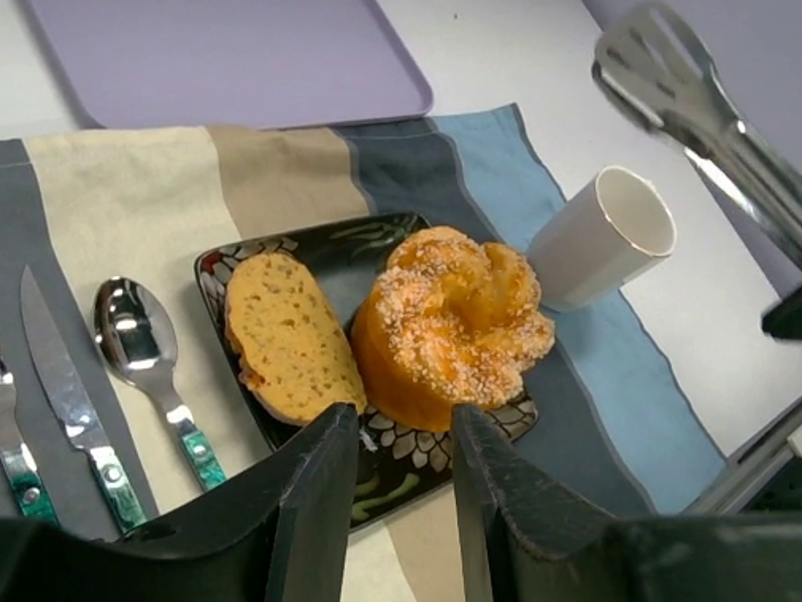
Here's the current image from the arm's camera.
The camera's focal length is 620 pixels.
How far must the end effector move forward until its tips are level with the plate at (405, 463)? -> 4.3 in from the fingertips.
